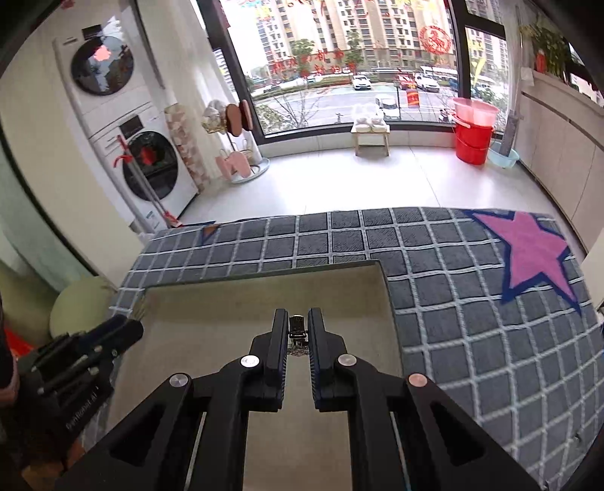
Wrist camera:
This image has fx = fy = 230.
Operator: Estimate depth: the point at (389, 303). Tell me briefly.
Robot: I'd estimate 17.7 centimetres.
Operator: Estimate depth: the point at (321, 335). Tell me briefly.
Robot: I'd estimate 9.1 centimetres.
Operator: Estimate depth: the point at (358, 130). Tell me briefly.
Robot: I'd estimate 141.9 centimetres.
